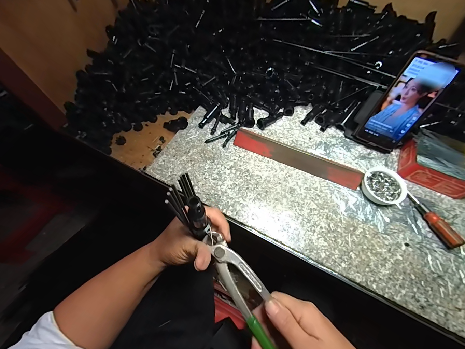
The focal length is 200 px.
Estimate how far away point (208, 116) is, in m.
0.46
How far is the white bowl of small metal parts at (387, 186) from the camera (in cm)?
38.6
